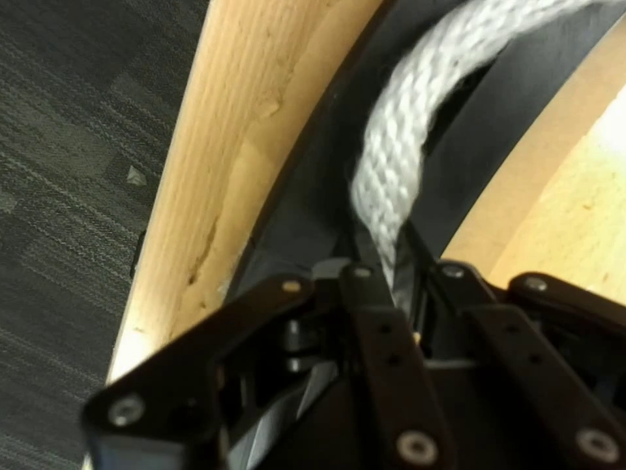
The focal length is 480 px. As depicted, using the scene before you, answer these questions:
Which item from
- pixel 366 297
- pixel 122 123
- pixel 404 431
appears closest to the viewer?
pixel 404 431

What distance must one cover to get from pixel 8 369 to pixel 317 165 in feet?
4.541

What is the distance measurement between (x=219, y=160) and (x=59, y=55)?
1.020 metres

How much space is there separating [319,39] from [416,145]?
50mm

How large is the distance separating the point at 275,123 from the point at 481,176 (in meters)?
0.074

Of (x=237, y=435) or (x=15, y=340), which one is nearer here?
(x=237, y=435)

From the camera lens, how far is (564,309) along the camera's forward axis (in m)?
0.112

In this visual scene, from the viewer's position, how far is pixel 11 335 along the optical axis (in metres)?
1.203

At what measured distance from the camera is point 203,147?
8.88 inches

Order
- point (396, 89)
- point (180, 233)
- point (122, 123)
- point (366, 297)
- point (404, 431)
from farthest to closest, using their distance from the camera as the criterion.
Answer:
point (122, 123)
point (180, 233)
point (396, 89)
point (366, 297)
point (404, 431)

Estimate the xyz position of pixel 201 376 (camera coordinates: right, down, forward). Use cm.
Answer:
(-2.1, 2.7, 8.9)

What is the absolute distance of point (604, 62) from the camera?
0.616ft

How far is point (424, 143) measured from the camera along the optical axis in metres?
0.163

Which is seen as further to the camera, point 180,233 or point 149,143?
point 149,143

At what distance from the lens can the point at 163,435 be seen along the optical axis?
0.081m

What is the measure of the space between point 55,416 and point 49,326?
0.276 m

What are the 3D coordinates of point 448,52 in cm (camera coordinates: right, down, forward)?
(4.1, -5.5, 14.5)

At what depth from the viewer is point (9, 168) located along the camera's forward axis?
1.083 m

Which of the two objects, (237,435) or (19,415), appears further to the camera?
(19,415)

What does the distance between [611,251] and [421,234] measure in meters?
0.190

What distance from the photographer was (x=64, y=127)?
108.1 centimetres

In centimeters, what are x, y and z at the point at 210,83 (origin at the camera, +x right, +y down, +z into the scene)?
(-4.7, -6.9, 21.9)

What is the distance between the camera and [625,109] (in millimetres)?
265
